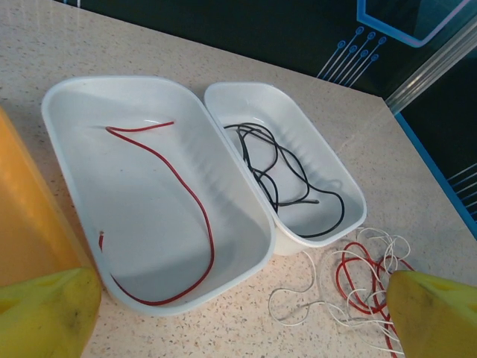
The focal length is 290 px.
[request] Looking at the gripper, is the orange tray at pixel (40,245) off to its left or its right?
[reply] Left
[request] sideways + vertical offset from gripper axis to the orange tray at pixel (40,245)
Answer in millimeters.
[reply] Left: 171 mm / down: 88 mm
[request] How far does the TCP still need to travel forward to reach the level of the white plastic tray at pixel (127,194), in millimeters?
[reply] 196 mm
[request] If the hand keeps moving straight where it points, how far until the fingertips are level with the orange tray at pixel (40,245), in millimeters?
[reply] 120 mm
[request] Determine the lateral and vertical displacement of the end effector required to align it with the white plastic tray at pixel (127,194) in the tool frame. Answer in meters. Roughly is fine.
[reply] Left: 0.12 m / down: 0.08 m
